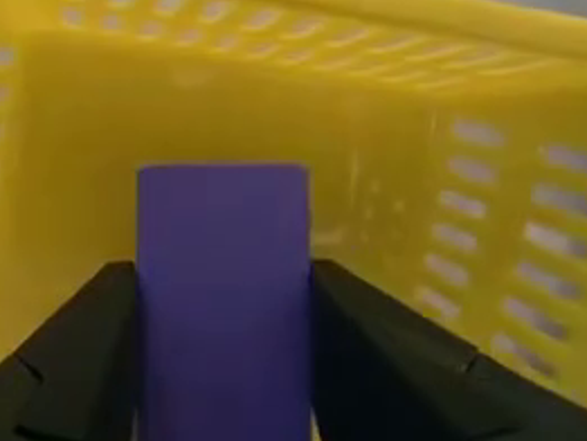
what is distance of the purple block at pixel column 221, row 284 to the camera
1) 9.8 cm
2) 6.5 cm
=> 1) 9.8 cm
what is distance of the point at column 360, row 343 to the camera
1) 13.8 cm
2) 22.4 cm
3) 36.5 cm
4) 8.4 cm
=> 4) 8.4 cm
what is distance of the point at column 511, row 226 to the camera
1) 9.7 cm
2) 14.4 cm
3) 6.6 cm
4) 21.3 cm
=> 2) 14.4 cm
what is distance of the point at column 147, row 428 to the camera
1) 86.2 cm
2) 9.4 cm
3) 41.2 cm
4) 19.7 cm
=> 2) 9.4 cm
